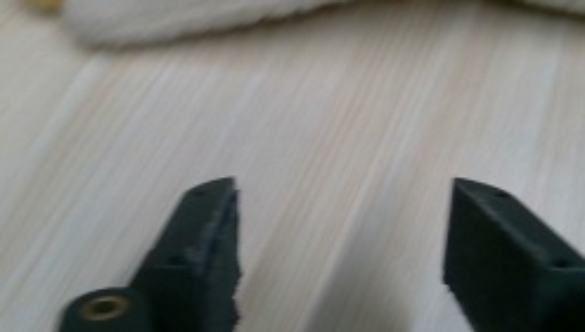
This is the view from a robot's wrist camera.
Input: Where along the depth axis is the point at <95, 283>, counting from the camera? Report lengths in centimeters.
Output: 12 centimeters.
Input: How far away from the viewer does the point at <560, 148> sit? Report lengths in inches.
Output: 6 inches.
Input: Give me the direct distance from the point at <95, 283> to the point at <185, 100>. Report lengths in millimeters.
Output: 54 millimeters.
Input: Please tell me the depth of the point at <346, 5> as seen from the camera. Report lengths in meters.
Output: 0.16 meters.
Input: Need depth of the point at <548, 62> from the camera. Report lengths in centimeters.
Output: 16 centimeters.
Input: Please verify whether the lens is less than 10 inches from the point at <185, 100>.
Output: Yes.
